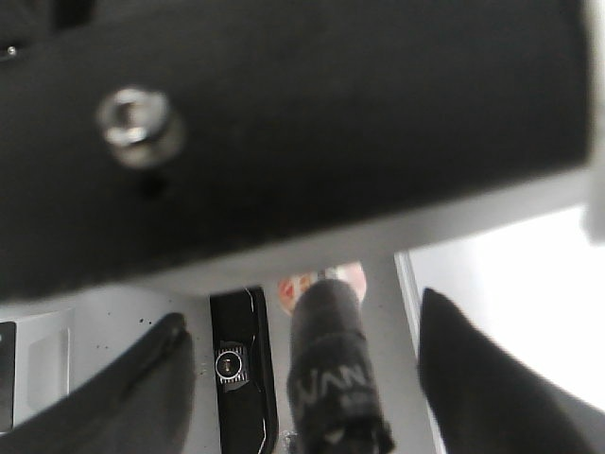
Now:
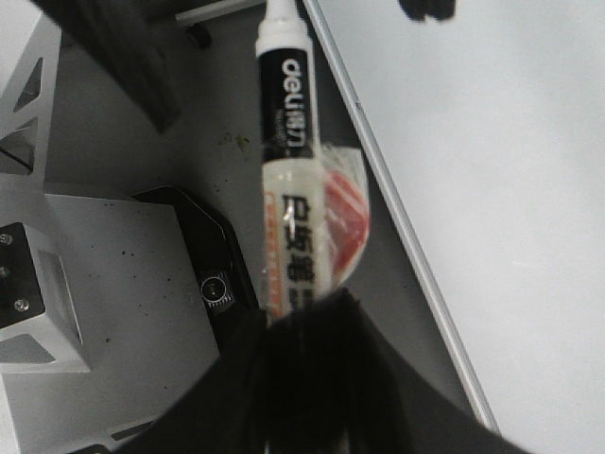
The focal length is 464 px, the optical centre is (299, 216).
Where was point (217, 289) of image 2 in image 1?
[232, 366]
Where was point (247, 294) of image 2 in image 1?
[263, 372]
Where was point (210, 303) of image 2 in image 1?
[222, 379]
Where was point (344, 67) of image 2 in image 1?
hidden
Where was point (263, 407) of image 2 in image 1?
on the gripper
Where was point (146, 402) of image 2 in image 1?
out of view
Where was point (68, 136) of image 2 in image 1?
hidden
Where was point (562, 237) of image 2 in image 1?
out of view
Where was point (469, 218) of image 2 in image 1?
hidden
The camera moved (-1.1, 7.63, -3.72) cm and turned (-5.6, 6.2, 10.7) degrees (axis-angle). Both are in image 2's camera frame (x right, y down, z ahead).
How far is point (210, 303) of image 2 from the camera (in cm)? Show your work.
In image 1: (222, 379)
Lens distortion: small
Corrected for the turn = (222, 379) rotated by (5.6, -6.2, -10.7) degrees = (200, 348)
Disparity in y = 348 - 303 = 45 px
Pixels from centre = 348 - 216 = 132 px
Depth = (focal length · move down - pixels from centre · move ahead) / disparity = (464 · 7.63 - 132 · (-3.72)) / 45 = (3540.32 - (-491.04)) / 45 = 4031.36 / 45 = 89.6 cm
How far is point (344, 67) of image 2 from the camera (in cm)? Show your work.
In image 1: hidden, so can't triangulate
Depth ≈ 46.9 cm
